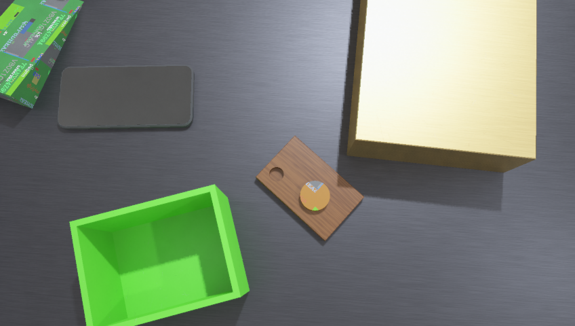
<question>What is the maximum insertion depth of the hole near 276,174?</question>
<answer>roughly 0.6 centimeters</answer>
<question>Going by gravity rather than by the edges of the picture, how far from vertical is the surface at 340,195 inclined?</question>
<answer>roughly 90 deg</answer>
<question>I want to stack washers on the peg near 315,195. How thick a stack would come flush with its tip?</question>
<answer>roughly 0.7 centimeters</answer>
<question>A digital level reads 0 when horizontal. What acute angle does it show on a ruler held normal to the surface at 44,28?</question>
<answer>roughly 73 deg</answer>
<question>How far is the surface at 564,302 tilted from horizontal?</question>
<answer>roughly 0 deg</answer>
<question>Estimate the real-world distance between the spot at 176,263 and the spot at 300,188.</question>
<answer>roughly 14.7 centimeters</answer>
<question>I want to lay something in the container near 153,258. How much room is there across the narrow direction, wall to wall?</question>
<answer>roughly 8.7 centimeters</answer>
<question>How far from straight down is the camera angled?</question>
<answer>roughly 12 deg</answer>
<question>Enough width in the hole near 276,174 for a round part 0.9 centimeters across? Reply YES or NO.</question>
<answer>YES</answer>
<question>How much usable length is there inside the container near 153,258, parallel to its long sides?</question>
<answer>roughly 11.7 centimeters</answer>
